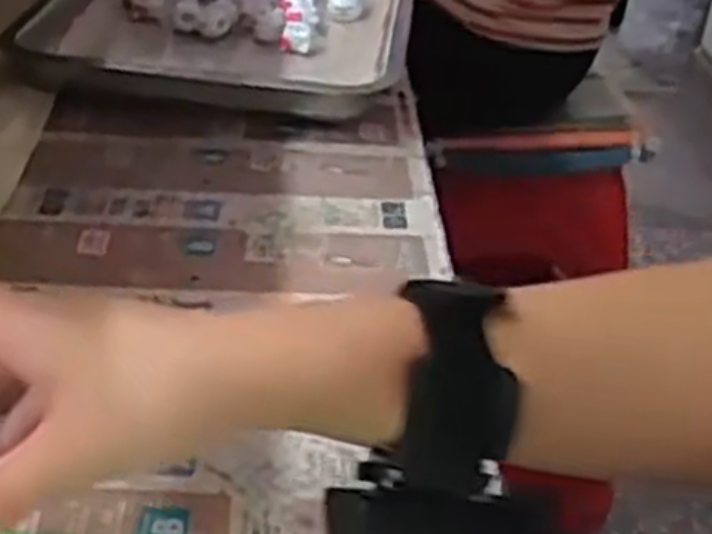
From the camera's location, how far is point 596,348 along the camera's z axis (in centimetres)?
37.3

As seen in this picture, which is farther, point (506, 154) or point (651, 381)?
point (506, 154)

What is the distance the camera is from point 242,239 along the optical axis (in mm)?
576

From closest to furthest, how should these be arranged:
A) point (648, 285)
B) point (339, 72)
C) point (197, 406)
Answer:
point (197, 406) → point (648, 285) → point (339, 72)

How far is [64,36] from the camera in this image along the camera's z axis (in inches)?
27.85

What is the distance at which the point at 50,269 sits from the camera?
54.0cm

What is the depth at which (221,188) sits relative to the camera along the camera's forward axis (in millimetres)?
611

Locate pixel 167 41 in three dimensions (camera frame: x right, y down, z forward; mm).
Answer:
(-134, -162, 766)

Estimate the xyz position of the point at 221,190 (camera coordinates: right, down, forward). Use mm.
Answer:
(-75, -43, 609)

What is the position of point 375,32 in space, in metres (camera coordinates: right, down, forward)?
(0.014, -0.164, 0.762)

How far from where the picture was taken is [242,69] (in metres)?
0.717

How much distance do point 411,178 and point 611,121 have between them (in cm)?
43.7

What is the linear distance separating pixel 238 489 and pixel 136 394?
0.110 meters

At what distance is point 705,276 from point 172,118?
357 mm

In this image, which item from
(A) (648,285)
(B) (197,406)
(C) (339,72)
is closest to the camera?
(B) (197,406)

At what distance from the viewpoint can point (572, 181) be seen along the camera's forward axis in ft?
3.348

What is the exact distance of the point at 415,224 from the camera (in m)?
0.589

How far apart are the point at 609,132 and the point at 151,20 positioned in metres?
0.440

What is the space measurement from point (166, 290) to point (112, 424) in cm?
20.2

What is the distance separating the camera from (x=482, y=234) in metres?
1.034

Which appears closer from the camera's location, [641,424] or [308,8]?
[641,424]

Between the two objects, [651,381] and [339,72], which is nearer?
[651,381]

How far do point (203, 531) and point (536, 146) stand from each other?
0.669 metres
